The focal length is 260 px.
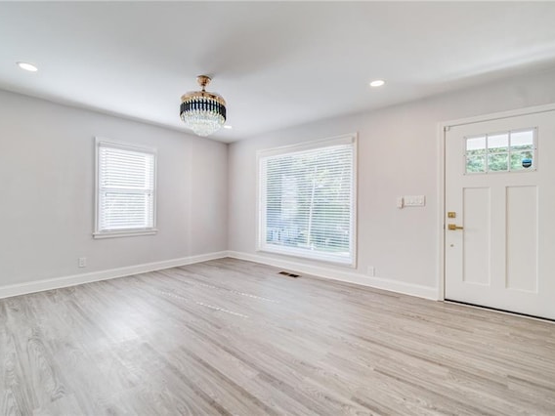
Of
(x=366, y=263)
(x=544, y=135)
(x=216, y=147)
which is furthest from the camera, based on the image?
(x=216, y=147)

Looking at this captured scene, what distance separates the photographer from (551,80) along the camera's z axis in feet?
9.22

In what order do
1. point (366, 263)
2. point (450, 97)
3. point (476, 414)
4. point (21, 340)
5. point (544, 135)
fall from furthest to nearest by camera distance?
point (366, 263) → point (450, 97) → point (544, 135) → point (21, 340) → point (476, 414)

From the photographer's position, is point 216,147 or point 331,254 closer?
point 331,254

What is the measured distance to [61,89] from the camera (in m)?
3.20

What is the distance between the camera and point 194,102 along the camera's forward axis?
2.75m

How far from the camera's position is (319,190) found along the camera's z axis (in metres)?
4.67

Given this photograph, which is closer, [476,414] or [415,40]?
[476,414]

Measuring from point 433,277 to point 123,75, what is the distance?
14.8 feet

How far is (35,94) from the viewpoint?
3.35m

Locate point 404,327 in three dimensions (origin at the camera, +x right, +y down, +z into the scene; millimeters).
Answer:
(1259, 1196, 2618)

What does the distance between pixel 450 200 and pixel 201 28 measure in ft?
11.1

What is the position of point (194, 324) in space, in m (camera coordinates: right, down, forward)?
(-0.84, 1.19, 2.60)

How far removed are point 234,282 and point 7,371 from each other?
2567 millimetres

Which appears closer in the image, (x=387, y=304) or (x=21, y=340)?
(x=21, y=340)

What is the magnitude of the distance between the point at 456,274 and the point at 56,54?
5.05 metres

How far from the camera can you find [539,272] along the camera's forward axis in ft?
9.37

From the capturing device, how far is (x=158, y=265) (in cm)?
479

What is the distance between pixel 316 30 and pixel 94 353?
3215 mm

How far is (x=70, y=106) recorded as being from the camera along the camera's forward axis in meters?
3.76

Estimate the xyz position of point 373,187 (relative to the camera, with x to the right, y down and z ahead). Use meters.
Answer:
(1.45, -0.32, 3.96)

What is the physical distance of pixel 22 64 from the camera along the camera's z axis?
263 cm

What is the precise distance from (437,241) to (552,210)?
3.63 ft
